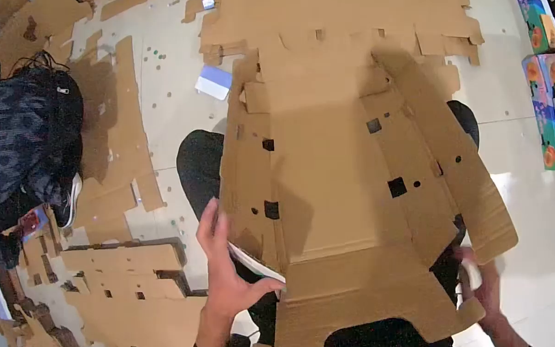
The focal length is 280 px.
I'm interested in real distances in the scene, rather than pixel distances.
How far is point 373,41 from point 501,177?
2.179ft

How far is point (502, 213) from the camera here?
33.4cm

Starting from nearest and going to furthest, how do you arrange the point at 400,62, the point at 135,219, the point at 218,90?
the point at 400,62
the point at 218,90
the point at 135,219

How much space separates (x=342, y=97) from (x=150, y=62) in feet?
2.12

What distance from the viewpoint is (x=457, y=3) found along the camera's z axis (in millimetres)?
624

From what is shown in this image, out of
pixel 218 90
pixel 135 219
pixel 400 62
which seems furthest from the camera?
pixel 135 219

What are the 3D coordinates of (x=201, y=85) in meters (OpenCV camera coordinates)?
(-0.234, -0.257, 0.802)

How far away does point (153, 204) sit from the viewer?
33.55 inches

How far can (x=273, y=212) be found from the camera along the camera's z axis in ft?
1.81

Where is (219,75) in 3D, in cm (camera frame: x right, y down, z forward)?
(-17.8, -28.2, 79.4)

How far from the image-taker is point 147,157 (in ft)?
2.77

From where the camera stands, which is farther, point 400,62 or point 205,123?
point 205,123

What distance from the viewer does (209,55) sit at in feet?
2.53

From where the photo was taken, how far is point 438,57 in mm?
664

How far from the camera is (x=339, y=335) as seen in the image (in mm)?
323

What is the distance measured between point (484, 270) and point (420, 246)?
0.415 ft

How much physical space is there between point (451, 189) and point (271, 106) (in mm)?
477

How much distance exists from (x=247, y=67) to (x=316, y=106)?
0.20 meters

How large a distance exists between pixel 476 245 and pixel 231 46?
2.493 ft

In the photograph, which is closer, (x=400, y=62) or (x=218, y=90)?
(x=400, y=62)

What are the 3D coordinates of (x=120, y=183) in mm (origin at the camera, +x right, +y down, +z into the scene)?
(-554, 44, 881)

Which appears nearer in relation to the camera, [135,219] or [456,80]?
[456,80]

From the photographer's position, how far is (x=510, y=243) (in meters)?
0.30
